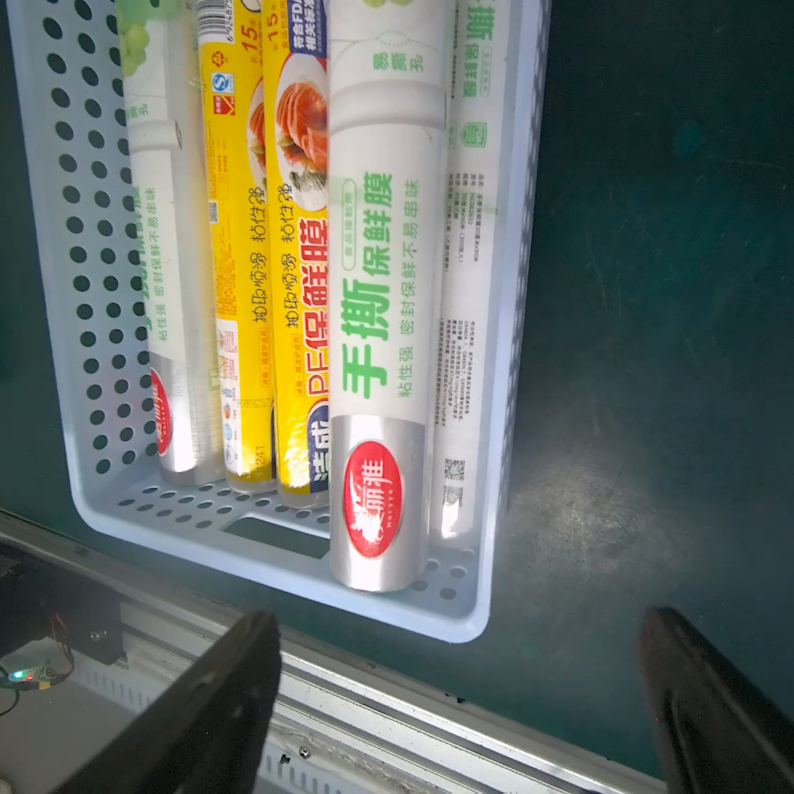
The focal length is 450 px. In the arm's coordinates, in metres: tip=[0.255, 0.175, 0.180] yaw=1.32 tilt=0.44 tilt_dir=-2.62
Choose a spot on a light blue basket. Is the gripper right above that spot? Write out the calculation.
Light blue basket: pixel (187, 522)
Spot straight below the gripper: (552, 435)
Offset right in the picture: about -0.196 m
Offset up in the picture: about -0.047 m
Picture right, in the arm's axes = (cos(yaw), sin(yaw)) = (cos(1.32), sin(1.32)) = (0.248, 0.969)
Picture up, in the arm's axes = (-sin(yaw), cos(yaw)) = (-0.969, 0.248)
Move = offset right * picture right + offset up * picture up = -0.196 * (0.248, 0.969) + (-0.047) * (-0.969, 0.248) = (-0.003, -0.202) m
New position = tip + move = (0.255, 0.175) + (-0.003, -0.202) = (0.252, -0.027) m
Distance to move = sqrt((-0.003)^2 + (-0.202)^2) = 0.202 m
Lined up (within 0.02 m)? 0.202 >= 0.02, so no
